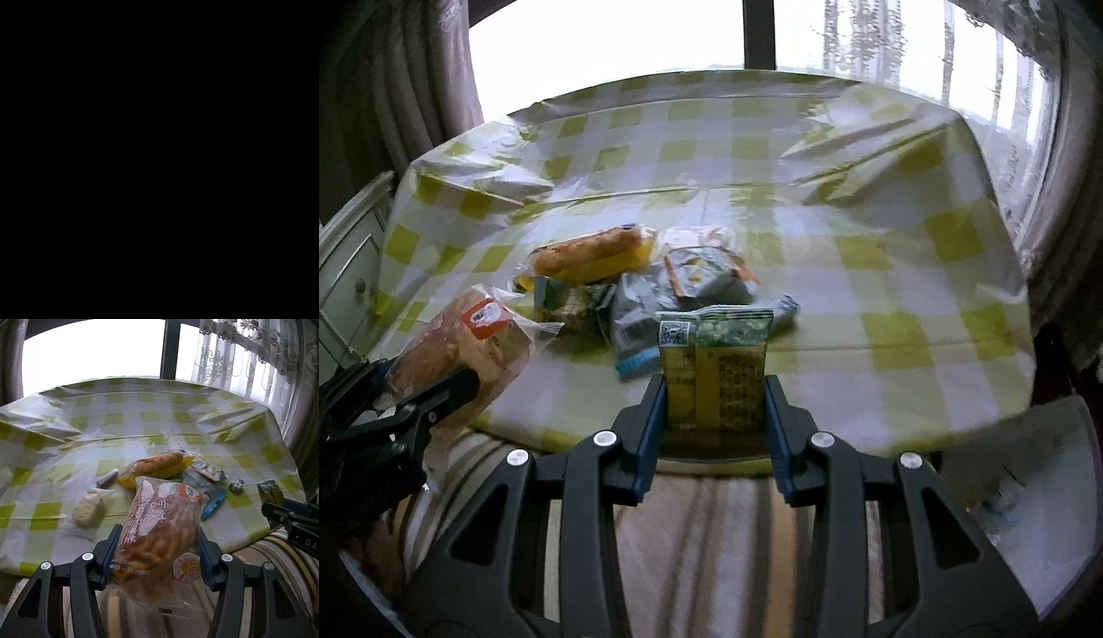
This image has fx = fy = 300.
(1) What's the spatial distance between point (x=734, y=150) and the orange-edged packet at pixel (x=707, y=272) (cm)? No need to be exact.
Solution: Around 28 centimetres
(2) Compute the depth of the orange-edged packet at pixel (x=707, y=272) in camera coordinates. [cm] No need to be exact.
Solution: Around 22 centimetres
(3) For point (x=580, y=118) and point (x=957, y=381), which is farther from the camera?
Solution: Point (x=580, y=118)
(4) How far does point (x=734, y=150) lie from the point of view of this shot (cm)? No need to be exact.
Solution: Around 41 centimetres
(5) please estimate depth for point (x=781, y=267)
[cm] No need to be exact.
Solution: Around 27 centimetres
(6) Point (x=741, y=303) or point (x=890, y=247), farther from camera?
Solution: Point (x=890, y=247)
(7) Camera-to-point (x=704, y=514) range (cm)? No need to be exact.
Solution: Around 12 centimetres
